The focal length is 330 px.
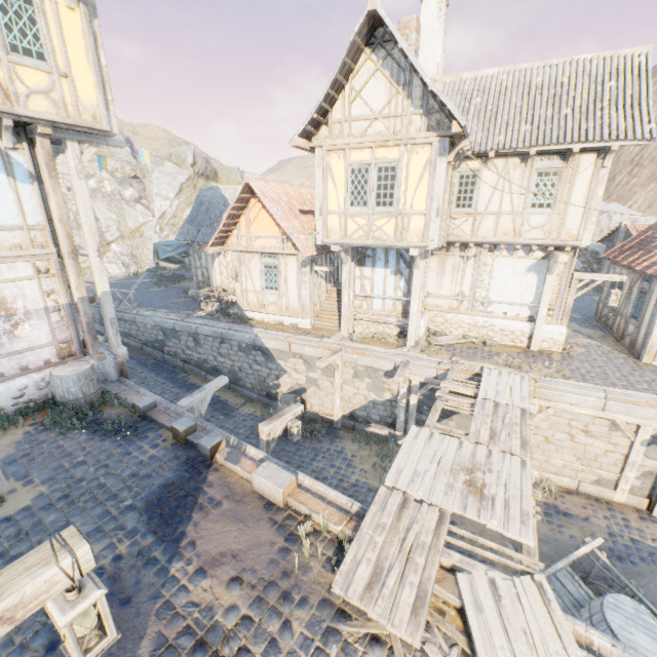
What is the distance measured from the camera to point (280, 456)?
1184 centimetres

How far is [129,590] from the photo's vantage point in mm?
4594

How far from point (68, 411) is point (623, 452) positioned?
15.4 metres

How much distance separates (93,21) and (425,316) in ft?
43.3

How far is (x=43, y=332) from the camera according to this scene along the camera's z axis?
343 inches

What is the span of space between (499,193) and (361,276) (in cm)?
569

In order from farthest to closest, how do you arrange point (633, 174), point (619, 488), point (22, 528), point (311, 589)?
point (633, 174) → point (619, 488) → point (22, 528) → point (311, 589)

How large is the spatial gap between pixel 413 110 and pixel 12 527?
1272 cm

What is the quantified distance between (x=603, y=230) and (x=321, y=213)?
93.7ft

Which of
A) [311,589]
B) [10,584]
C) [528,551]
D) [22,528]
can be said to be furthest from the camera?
[22,528]

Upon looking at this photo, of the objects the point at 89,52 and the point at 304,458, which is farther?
the point at 304,458

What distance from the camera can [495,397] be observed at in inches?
354

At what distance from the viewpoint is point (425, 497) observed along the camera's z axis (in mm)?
5832

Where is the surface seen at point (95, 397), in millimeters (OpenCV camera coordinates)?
(-6282, 1872, 8875)

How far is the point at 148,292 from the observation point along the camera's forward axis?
2164 cm

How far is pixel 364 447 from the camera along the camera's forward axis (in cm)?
1234

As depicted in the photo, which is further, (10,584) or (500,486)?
(500,486)

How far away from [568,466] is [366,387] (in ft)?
22.4

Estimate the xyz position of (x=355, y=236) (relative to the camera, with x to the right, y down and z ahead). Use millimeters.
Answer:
(911, -3077, 11000)

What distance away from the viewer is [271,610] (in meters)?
4.38

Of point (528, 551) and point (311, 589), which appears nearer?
point (311, 589)

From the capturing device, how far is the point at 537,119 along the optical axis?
1091 centimetres

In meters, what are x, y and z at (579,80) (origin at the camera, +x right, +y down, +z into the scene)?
(8.33, -8.23, 10.91)
